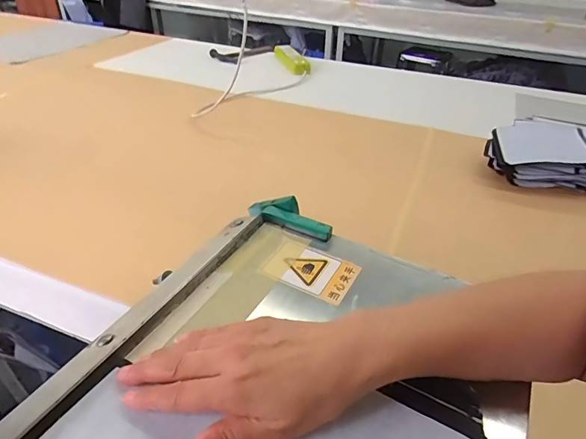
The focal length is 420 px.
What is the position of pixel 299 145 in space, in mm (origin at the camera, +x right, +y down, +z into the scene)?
(14, -161, 925)

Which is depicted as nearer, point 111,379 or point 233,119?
point 111,379

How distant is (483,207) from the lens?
0.797 meters

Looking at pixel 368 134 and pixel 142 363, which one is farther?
pixel 368 134

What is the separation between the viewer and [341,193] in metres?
0.862

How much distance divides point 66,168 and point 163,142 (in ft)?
0.760

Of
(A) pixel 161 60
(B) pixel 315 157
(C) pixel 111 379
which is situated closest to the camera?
(C) pixel 111 379

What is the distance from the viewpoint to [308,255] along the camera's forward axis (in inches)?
17.02

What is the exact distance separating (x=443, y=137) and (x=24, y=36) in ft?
5.423

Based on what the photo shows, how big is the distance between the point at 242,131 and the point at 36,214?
20.25 inches

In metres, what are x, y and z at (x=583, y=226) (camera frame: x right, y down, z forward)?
(0.525, 0.013, 0.766)

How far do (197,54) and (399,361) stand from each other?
1.489 meters

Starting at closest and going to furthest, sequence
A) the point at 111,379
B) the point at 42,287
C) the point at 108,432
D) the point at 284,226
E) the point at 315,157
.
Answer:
1. the point at 108,432
2. the point at 111,379
3. the point at 284,226
4. the point at 42,287
5. the point at 315,157

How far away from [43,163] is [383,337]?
37.92 inches

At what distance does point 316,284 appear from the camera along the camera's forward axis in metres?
0.401

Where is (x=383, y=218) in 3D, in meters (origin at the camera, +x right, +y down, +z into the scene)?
(0.187, -0.002, 0.871)

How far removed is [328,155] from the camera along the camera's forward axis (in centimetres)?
92.7

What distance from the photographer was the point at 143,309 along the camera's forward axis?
1.186 ft

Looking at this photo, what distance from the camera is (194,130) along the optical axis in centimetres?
101.1

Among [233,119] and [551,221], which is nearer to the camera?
[551,221]

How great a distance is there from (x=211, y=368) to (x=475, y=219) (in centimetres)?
66.5

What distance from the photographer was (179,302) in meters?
0.373

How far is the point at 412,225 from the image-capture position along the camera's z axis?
835 mm
